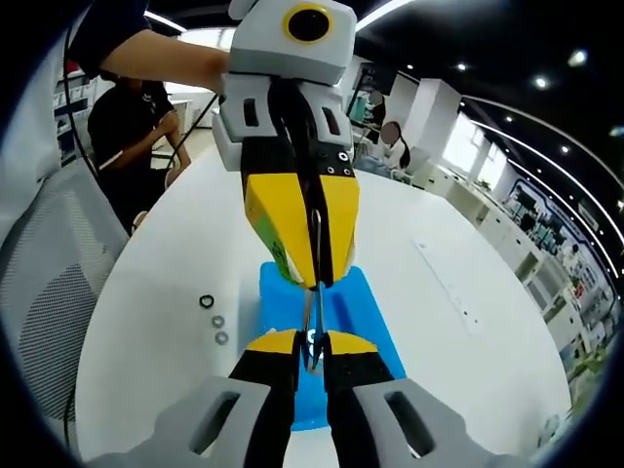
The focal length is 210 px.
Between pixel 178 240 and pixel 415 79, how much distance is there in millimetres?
5161

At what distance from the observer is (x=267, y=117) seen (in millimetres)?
89

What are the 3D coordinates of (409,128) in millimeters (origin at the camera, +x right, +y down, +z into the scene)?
(2005, -2299, 3514)

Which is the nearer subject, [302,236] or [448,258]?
[302,236]

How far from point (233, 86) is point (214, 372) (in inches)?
9.05

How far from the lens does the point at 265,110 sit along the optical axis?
0.295 ft

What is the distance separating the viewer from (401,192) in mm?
752

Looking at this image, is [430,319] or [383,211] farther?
[383,211]

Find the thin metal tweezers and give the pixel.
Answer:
(308, 302)

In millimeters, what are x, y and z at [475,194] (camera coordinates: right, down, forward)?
(2290, -624, 2212)

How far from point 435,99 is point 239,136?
4440mm

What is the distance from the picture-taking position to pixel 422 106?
3099mm

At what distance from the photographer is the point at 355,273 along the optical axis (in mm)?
247

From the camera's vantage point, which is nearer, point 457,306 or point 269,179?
point 269,179

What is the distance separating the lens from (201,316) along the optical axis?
7.57 inches

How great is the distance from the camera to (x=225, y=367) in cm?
15.9

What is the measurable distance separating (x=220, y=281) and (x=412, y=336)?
0.27 metres

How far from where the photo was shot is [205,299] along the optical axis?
21.0cm
